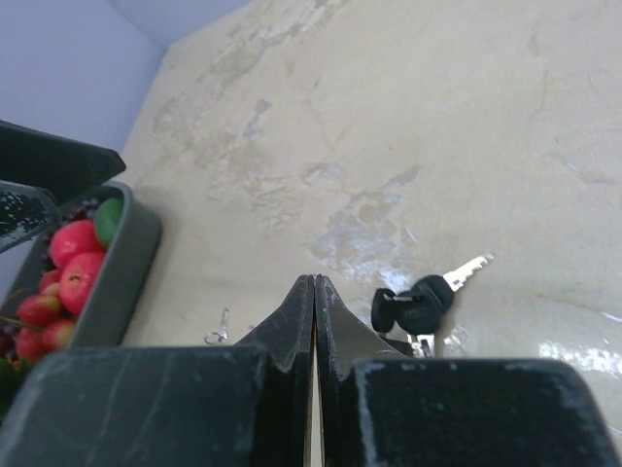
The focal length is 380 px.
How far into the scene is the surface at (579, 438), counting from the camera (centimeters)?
2.9 cm
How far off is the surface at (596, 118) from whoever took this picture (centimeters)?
24.9 cm
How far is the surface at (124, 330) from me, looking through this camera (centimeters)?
45.6 cm
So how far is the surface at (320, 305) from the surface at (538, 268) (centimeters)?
18.3 cm
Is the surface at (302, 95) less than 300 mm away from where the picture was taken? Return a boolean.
False
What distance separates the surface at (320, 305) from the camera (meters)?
0.112 m
